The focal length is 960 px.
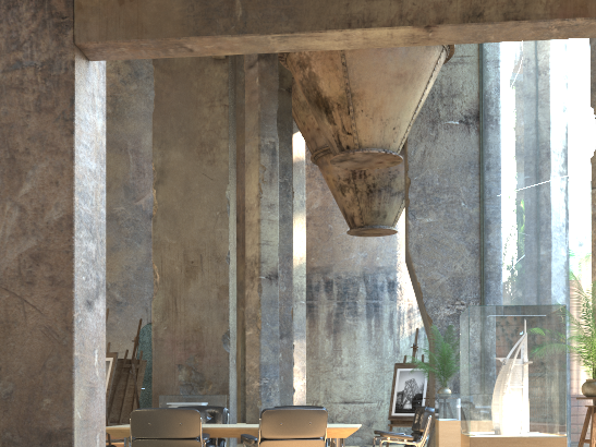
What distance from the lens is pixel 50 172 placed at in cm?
645

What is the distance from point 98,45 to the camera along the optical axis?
6.62 metres

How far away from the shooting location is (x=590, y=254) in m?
29.7

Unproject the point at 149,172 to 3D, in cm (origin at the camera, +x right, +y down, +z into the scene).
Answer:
(-320, -107, 2103)

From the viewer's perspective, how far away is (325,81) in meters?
10.8

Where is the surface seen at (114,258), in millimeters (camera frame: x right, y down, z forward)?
(-3884, 749, 20369)

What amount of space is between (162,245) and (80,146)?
693 cm

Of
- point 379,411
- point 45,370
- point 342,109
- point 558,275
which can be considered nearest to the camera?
point 45,370

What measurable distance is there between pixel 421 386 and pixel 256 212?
452 cm

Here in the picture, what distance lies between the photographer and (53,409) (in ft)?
20.2

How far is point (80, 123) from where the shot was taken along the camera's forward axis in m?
6.62

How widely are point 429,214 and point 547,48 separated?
17.6 m

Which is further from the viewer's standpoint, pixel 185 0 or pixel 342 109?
pixel 342 109

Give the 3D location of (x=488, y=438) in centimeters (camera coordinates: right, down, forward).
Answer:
(119, 133, 587)

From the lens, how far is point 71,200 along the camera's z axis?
641cm

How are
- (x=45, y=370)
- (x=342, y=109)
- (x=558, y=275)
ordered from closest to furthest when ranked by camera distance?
1. (x=45, y=370)
2. (x=342, y=109)
3. (x=558, y=275)

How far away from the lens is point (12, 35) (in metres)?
6.64

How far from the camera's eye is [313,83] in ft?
35.9

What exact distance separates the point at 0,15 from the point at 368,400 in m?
13.9

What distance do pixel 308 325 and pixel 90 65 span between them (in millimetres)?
13139

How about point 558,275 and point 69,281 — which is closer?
point 69,281

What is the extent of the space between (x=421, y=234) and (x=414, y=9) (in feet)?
21.2
